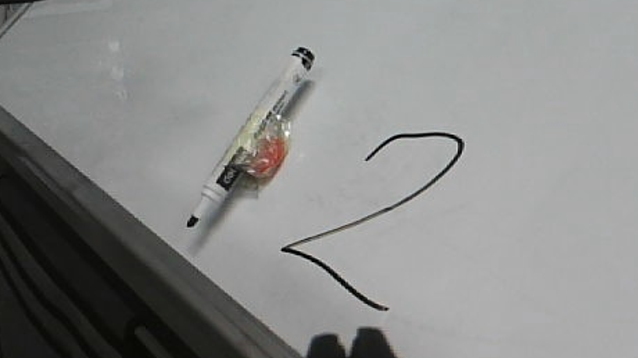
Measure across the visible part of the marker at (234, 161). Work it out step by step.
Real size: about 13.6 cm
Edges: (191, 227), (308, 50)
Size in the image = sqrt((308 - 191)^2 + (227 - 50)^2) = 212 px
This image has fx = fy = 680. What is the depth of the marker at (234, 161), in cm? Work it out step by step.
Depth = focal length * real size / size in the image = 680 * 13.6 / 212 = 43.6 cm
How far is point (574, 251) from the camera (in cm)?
30.4
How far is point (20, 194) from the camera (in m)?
0.75
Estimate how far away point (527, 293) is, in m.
0.30
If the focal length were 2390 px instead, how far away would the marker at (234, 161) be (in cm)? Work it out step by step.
Depth = focal length * real size / size in the image = 2390 * 13.6 / 212 = 153.3 cm
